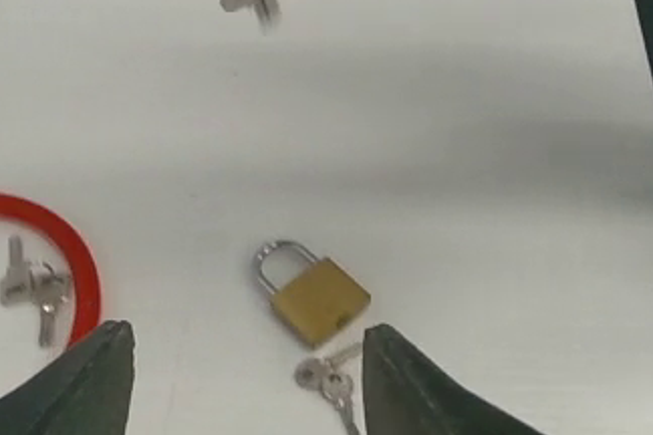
The padlock at (x=323, y=299), relative to the gripper: left side or right side? Answer: right
Determine the axial distance between the fingertips and the padlock at (x=323, y=299). I need it in inches. Roughly is fine. Leave out the unit. Answer: 5
